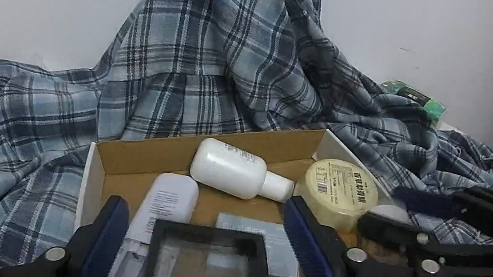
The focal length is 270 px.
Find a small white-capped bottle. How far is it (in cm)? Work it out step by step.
Location: (224, 168)
Edges: (235, 195), (251, 153)
Apparent size = √((251 - 235)² + (195 - 153)²) = 45 px
Real size ≈ 3.9 cm
Distance = focal length · real size / apparent size = 270 · 3.9 / 45 = 23.4 cm
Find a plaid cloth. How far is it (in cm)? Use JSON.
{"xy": [2, 161], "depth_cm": 20.3}
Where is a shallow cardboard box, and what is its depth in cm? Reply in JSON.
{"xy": [118, 168], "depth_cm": 24.3}
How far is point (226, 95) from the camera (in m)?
0.268
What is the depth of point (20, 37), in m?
0.324
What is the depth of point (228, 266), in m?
0.150
